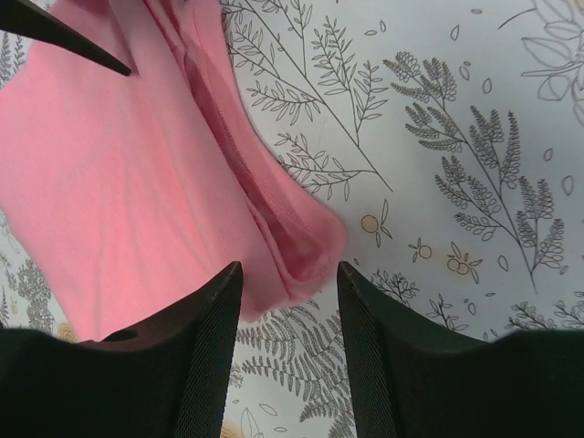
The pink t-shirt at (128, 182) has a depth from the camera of 21.0 centimetres.
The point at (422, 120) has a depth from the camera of 15.1 centimetres.
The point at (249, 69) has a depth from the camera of 18.6 centimetres.
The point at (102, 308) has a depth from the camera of 23.8 centimetres.
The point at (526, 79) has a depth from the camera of 13.2 centimetres.
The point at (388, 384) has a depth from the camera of 6.8 centimetres.
